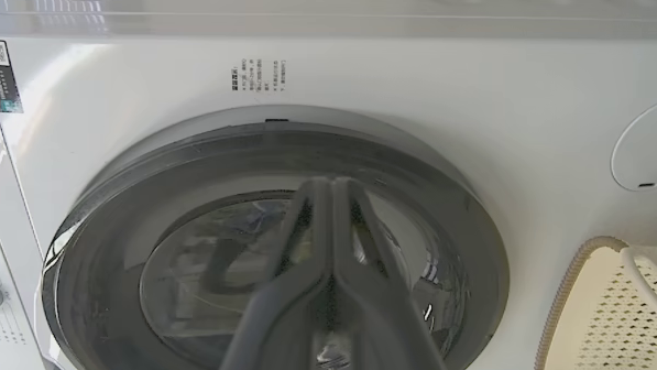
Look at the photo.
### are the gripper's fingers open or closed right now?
the gripper looks closed, with its fingertips together.

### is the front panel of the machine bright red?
no, it's white

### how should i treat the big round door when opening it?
pull gently, don't force it

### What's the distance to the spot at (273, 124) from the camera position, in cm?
approximately 44.3 centimeters

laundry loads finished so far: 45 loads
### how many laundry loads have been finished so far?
45 loads have been finished so far.

